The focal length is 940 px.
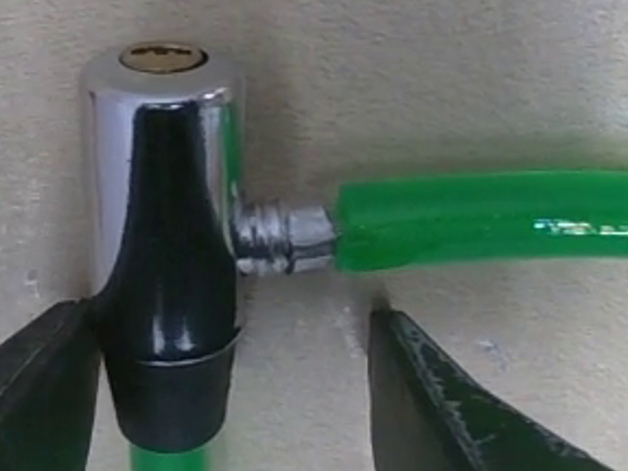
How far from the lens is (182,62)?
11.9cm

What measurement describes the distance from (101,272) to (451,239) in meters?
0.048

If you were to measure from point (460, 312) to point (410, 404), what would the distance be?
51 millimetres

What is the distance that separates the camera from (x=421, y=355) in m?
0.119

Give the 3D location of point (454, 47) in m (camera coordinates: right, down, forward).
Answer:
(0.020, -0.027, 0.132)

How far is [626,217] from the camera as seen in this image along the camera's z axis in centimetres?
13.3

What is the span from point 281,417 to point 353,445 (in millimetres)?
14

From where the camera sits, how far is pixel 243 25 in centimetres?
12.9

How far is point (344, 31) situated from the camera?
13.0 centimetres

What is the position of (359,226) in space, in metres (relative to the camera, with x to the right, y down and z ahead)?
(0.006, -0.001, 0.131)

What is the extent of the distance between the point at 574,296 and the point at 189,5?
7.5cm

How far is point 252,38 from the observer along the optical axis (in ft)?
0.427

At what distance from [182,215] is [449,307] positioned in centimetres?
5.2

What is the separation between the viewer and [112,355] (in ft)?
0.431

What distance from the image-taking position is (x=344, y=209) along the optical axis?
0.132 meters

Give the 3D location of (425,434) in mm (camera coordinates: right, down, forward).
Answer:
(11, 20, 97)

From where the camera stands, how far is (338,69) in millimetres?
133
